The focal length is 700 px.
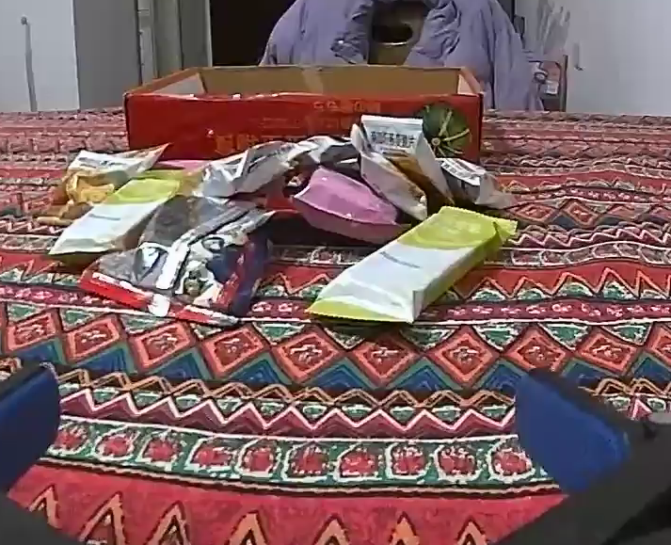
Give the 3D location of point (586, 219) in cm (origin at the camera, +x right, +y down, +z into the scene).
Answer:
(18.5, -3.6, 49.3)

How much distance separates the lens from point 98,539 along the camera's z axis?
20.7 centimetres

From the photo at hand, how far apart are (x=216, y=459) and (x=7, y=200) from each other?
401 millimetres

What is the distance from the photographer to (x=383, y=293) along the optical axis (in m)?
0.34

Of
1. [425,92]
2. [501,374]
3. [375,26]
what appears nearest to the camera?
[501,374]

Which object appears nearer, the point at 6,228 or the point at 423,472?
the point at 423,472

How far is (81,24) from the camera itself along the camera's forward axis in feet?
9.51

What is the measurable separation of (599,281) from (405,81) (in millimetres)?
477

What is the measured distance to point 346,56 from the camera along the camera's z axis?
145.4 centimetres

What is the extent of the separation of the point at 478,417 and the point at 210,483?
0.350ft

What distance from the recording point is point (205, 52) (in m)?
4.86

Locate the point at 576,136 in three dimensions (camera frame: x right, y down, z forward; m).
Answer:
(0.276, -0.150, 0.756)

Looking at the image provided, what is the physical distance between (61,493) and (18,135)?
2.257ft

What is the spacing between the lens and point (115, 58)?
3.33 metres

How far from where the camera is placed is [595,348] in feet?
1.05

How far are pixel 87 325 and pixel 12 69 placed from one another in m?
3.04

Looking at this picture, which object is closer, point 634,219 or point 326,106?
point 634,219

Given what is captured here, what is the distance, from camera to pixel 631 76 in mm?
1531

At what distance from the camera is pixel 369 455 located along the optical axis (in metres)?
0.24

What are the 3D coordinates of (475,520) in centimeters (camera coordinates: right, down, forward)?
(4.6, 8.0, 21.4)

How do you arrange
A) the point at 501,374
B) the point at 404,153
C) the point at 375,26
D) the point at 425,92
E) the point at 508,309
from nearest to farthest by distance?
the point at 501,374
the point at 508,309
the point at 404,153
the point at 425,92
the point at 375,26

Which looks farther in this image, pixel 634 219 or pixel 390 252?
pixel 634 219

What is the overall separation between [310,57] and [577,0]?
1020 millimetres
